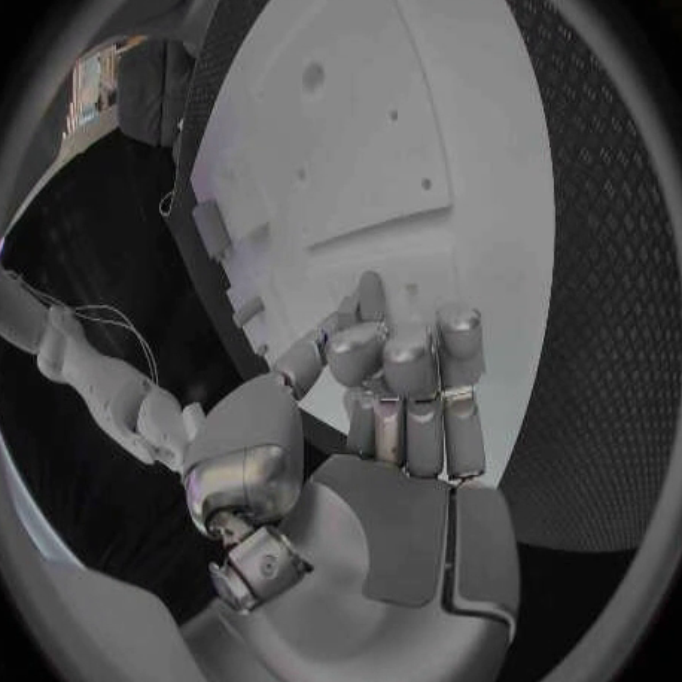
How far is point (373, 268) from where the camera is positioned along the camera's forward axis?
122 mm

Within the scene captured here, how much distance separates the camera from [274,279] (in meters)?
0.208

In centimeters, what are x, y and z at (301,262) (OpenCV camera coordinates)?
(-3.4, -5.5, 17.1)

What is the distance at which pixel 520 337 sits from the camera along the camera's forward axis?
8.8 cm

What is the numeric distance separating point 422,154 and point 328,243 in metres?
0.084

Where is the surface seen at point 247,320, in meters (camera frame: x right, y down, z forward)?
(-0.105, -0.018, 0.216)

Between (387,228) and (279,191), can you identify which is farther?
(279,191)

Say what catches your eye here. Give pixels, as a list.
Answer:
- board (428, 118)

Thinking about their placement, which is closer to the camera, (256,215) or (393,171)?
(393,171)

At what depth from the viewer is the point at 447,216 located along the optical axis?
0.088 m

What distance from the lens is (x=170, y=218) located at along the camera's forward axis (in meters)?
0.395

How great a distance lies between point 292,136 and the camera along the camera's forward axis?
4.31 inches

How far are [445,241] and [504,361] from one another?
2.69 inches

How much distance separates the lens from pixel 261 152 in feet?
0.439

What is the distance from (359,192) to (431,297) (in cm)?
6.2

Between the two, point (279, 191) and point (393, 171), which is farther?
point (279, 191)

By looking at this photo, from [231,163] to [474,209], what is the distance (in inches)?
7.24

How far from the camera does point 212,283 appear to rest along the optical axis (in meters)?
0.383
